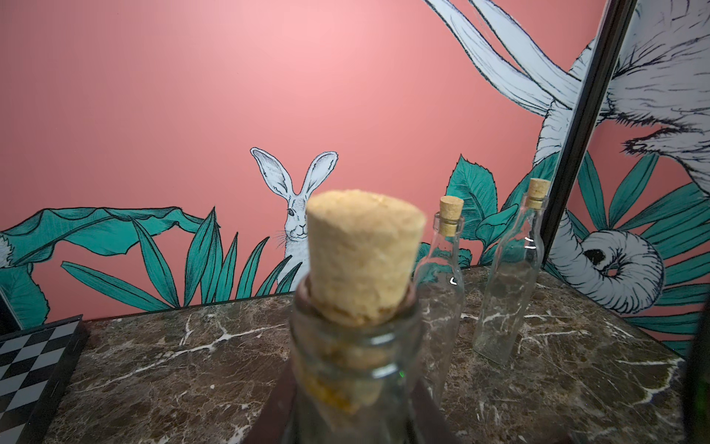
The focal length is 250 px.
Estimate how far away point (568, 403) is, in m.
0.35
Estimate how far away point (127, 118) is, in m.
0.40
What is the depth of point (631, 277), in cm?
53.7
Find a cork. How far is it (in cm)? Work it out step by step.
Pixel: (449, 202)
Edge pixels: (445, 235), (452, 196)
Apparent size = √((452 − 445)² + (235 − 196)²) = 40 px
Real size ≈ 3.9 cm
Distance from the camera = focal length × real size ÷ apparent size = 250 × 3.9 ÷ 40 = 24.4 cm
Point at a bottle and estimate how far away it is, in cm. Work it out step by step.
Pixel: (519, 250)
Edge pixels: (489, 358), (541, 179)
Apparent size = √((541 − 489)² + (358 − 179)²) = 186 px
Real size ≈ 27.3 cm
Distance from the camera = focal length × real size ÷ apparent size = 250 × 27.3 ÷ 186 = 36.7 cm
